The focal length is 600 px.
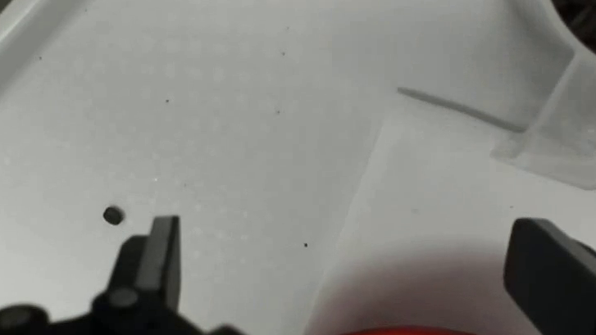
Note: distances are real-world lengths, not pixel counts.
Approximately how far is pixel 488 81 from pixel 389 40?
4.4 centimetres

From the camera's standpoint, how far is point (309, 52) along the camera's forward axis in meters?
0.269

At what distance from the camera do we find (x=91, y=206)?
299mm

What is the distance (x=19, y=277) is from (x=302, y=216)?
0.161m

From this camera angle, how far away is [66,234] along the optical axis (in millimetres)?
304

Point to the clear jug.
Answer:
[583, 115]

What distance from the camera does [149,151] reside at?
288mm

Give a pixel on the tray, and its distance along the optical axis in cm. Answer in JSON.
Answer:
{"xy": [30, 172], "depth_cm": 30.0}

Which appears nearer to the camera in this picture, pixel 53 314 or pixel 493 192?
pixel 493 192

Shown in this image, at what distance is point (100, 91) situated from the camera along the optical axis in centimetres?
28.6

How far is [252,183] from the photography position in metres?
0.284

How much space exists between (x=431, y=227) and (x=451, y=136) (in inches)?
1.61

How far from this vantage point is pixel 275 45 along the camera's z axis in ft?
0.888

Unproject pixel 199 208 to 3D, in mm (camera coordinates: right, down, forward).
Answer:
(-48, 20, 291)

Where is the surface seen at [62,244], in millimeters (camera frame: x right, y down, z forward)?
(-124, 41, 306)

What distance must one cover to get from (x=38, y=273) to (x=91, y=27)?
0.443 ft

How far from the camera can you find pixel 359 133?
0.273 meters
